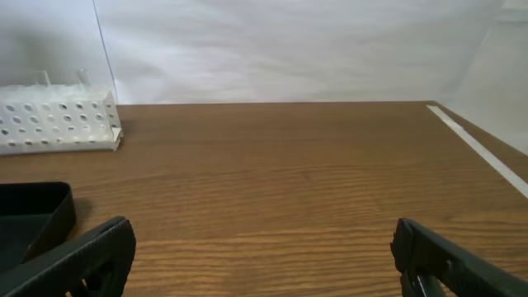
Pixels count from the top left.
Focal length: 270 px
> how far r the fingers from the black tray near (37, 210)
Use cm.
34.5
